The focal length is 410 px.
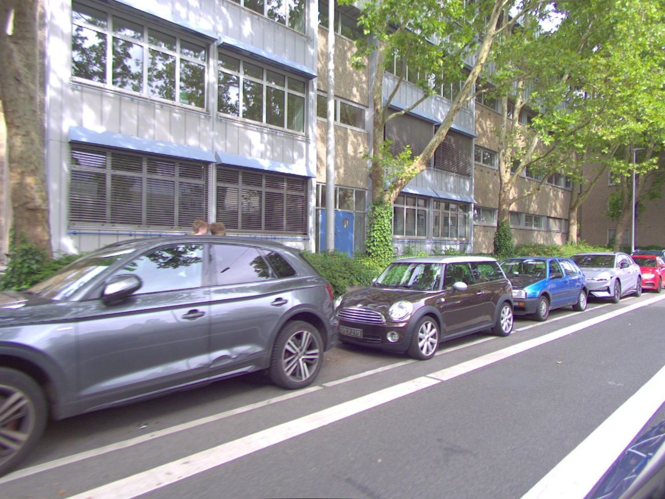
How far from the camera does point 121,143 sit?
35.9ft

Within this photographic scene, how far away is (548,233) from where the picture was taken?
34.9 meters

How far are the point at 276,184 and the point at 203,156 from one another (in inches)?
212

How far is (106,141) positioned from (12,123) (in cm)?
413

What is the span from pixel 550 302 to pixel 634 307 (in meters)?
3.63

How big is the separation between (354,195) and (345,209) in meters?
0.92

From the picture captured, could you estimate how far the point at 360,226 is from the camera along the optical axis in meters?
19.9

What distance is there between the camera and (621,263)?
529 inches

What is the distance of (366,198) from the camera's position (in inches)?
768

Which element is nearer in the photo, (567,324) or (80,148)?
(567,324)

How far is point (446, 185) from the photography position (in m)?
23.0

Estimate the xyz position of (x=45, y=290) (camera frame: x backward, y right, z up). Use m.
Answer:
(-3.33, -2.41, -0.32)

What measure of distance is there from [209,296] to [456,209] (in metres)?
22.1

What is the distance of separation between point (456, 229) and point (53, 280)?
73.1 ft

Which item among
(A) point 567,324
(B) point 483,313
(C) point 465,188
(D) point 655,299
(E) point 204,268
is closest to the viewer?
(E) point 204,268

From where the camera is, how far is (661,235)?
4094 centimetres

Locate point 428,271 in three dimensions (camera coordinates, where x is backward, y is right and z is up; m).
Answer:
(-8.06, 1.84, -0.41)

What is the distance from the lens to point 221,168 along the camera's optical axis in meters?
14.1

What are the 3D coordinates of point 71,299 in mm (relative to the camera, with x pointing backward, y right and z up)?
(-3109, -2034, -371)

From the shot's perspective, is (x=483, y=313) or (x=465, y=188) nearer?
(x=483, y=313)

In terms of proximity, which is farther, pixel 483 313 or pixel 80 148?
pixel 80 148

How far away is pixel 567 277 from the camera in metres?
10.4

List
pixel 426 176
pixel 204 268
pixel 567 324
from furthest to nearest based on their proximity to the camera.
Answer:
1. pixel 426 176
2. pixel 567 324
3. pixel 204 268
